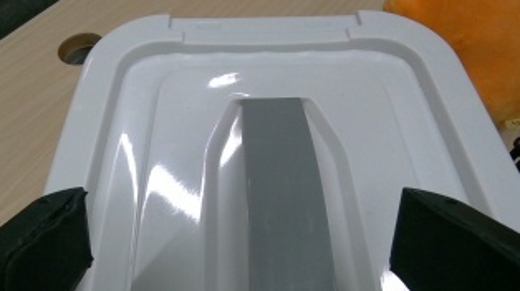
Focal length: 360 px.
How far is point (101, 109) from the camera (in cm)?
15.0
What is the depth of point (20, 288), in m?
0.065
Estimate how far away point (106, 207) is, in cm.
13.1
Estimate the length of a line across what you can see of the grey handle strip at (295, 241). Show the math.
Real size ≈ 2.5 cm
Edge pixels: (248, 244), (329, 240)
Size in pixels = √((329 − 248)² + (244 − 240)²) = 81 px
